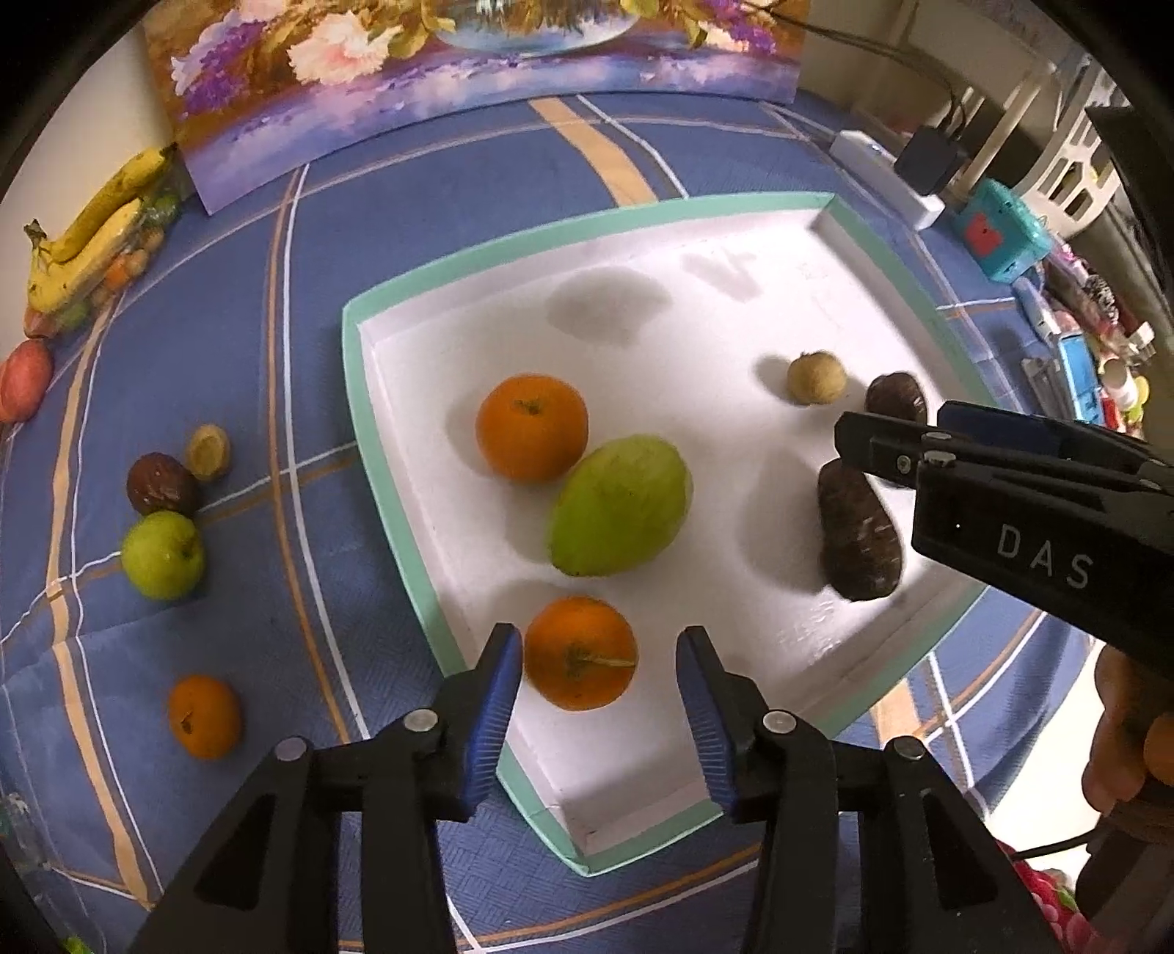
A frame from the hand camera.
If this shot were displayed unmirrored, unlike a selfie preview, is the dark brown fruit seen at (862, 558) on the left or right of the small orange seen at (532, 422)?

Right

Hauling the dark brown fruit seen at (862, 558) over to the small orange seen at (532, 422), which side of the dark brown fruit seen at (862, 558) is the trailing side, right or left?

Right

